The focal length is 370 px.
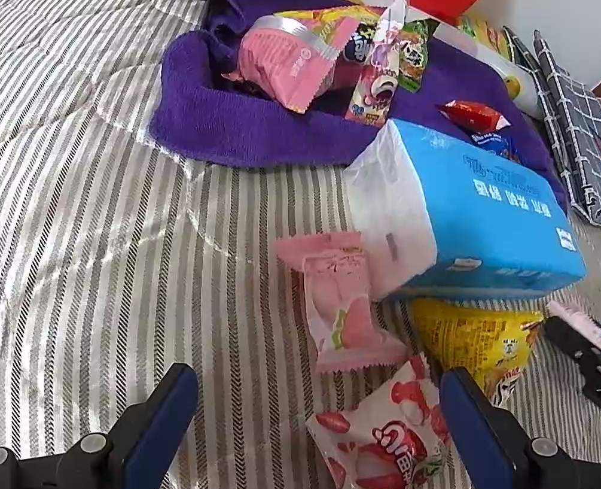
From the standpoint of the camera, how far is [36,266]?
135 mm

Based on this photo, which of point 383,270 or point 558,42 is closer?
point 383,270

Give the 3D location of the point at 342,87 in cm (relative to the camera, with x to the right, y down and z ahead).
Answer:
(2.9, -11.4, 24.7)

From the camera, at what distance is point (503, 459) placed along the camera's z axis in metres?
0.062

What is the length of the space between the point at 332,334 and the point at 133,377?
0.084m

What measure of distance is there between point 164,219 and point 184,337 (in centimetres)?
5.9

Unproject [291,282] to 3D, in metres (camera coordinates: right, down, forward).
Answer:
(-0.004, 0.018, 0.179)

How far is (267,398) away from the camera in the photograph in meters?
0.145

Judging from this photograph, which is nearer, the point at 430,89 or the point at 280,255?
the point at 280,255

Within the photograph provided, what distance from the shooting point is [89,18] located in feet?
0.740

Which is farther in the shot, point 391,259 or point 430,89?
point 430,89

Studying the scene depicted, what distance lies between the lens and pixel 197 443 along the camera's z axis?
4.99 inches

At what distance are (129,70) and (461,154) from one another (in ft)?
0.714

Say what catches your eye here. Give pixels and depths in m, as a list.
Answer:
- yellow packet (476, 344): 0.154 m
- blue tissue pack (479, 206): 0.167 m

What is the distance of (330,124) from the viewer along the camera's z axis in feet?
0.632

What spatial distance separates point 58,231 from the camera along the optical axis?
14.8 cm

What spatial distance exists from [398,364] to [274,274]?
0.073 m

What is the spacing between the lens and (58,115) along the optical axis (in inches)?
6.96
